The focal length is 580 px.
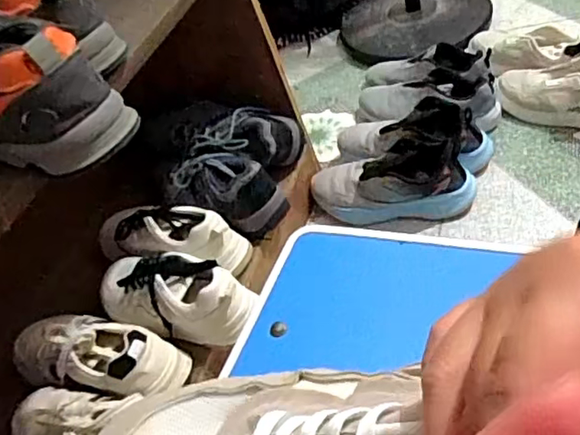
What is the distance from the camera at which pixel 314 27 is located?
4.916ft

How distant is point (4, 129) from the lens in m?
0.485

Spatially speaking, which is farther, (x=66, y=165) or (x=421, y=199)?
(x=421, y=199)

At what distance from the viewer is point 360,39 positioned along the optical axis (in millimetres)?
1338

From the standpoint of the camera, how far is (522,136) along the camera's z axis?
1.009m

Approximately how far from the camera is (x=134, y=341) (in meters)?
0.709

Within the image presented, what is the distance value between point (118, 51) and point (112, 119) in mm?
142

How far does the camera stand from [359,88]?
1249mm

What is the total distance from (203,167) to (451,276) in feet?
1.986

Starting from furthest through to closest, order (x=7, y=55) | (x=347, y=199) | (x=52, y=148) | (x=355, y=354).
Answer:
(x=347, y=199), (x=52, y=148), (x=7, y=55), (x=355, y=354)

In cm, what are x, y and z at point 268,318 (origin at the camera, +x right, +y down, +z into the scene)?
(-1.1, 6.4, 37.9)

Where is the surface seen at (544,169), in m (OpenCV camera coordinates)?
(0.441, -0.082, 0.939)

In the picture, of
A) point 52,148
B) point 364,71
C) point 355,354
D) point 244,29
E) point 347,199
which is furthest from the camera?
point 364,71

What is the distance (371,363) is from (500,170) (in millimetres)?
722

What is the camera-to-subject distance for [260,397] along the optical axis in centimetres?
27.7

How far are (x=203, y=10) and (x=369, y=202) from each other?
39.1 cm

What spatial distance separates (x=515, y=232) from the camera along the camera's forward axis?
34.90 inches

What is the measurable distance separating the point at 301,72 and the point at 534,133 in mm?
607

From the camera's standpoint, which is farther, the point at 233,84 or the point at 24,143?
the point at 233,84

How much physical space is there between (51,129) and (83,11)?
6.53 inches

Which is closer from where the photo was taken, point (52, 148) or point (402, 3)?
point (52, 148)

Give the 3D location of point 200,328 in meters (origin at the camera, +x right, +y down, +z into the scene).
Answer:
(-0.107, 0.138, 0.766)

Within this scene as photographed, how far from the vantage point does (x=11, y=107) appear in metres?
0.467
